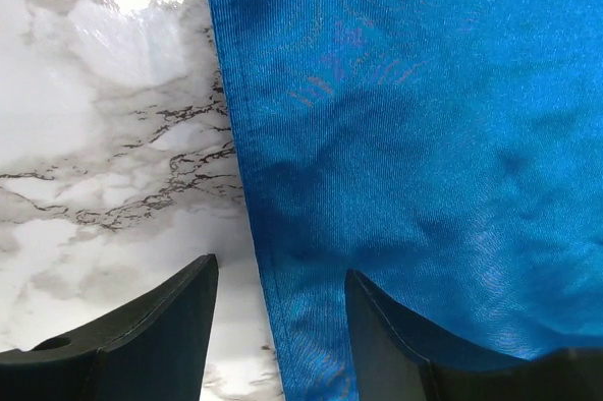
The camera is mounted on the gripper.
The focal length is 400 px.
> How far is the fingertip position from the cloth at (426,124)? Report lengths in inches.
Looks like 2.9 inches.
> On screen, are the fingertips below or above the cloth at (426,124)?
The fingertips appear below the cloth at (426,124) in the photo.
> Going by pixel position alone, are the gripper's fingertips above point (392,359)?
Yes.
